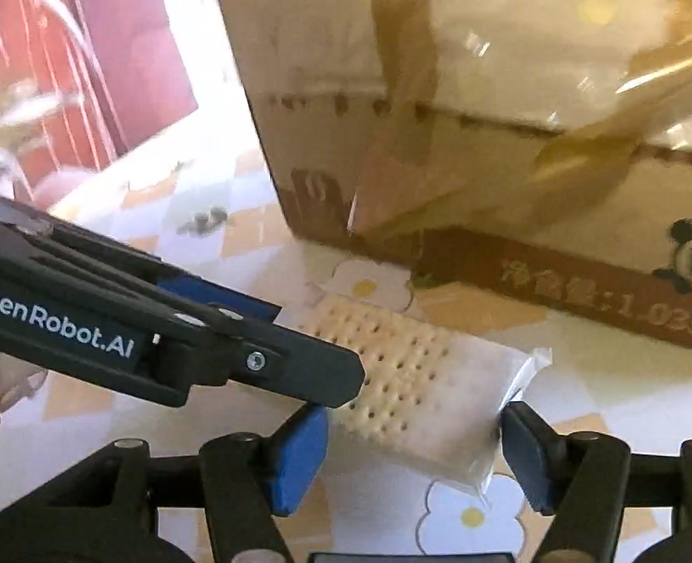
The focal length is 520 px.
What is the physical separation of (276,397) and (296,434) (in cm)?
12.5

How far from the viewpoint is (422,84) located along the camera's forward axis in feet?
0.61

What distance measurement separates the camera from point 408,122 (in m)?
0.20

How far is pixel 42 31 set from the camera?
1.443 ft

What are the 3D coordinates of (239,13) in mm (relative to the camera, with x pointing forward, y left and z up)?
(226, 54, 127)

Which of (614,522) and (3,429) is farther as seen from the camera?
(3,429)

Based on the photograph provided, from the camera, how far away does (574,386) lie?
191 millimetres

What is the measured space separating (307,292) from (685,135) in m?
0.20

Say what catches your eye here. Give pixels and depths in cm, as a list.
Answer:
- cardboard box (557, 100): 15.4 cm

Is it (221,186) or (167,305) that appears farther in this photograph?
(221,186)

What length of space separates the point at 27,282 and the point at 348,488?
0.14m

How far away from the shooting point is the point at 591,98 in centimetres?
14.5

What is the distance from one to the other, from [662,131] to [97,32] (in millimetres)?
561

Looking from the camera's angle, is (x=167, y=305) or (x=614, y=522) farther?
(x=167, y=305)

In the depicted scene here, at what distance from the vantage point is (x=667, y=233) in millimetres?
162

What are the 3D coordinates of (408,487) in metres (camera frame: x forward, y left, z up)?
(0.178, -0.021, -0.074)

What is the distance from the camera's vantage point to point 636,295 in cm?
18.7

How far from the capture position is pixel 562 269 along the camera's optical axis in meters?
0.20
